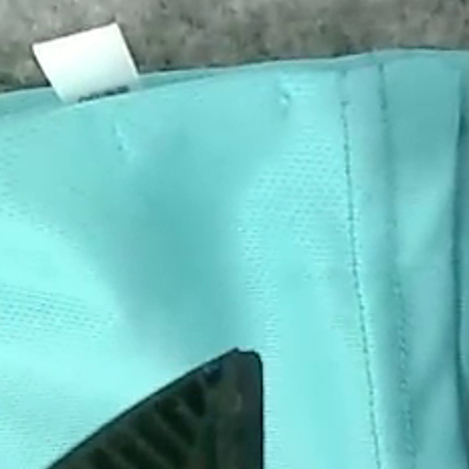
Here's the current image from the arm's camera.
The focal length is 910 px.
I'm wondering whether the small white tag at pixel 89,61 is less wide than 0.9 in.
yes

How far from the camera would you say the small white tag at pixel 89,61 is? Round it.
approx. 6 in

